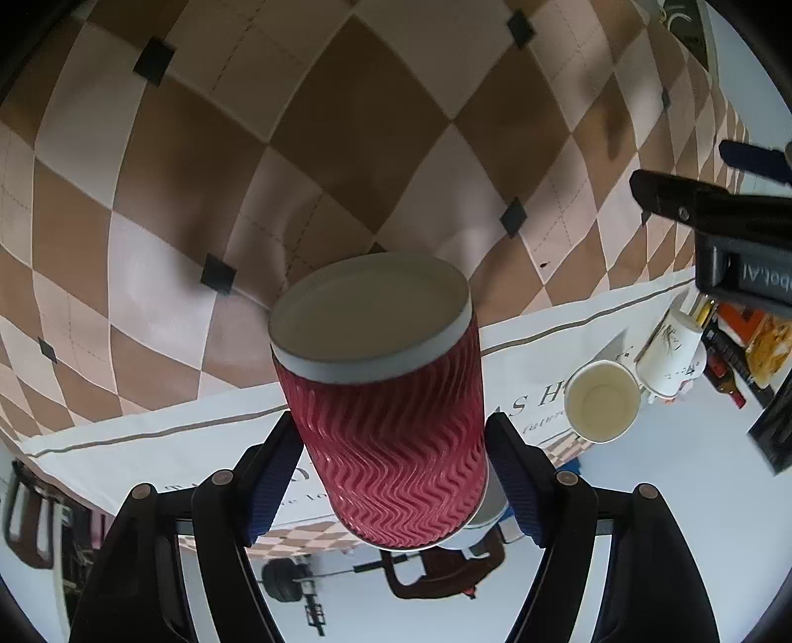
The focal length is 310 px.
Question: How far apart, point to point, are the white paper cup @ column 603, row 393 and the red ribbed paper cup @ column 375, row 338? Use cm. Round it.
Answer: 25 centimetres

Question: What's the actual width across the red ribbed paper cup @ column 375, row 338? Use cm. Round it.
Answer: 6 centimetres

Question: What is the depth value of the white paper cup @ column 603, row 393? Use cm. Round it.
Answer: 22 centimetres

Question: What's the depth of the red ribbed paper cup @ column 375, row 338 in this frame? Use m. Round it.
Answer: 0.08 metres

